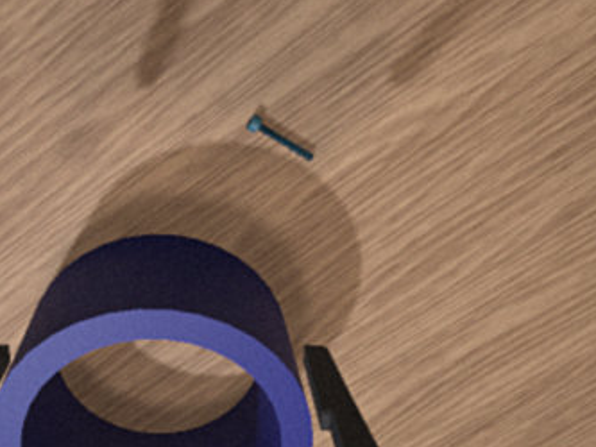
In the wrist cam view, is the bolt @ [262, 127] up or down from where the gripper points, and by how much?
1: up 36 mm
2: down 36 mm
Answer: 1
how far is the bolt @ [262, 127] off the gripper centerline, left or right?
1: right 29 mm
2: left 29 mm
Answer: 1
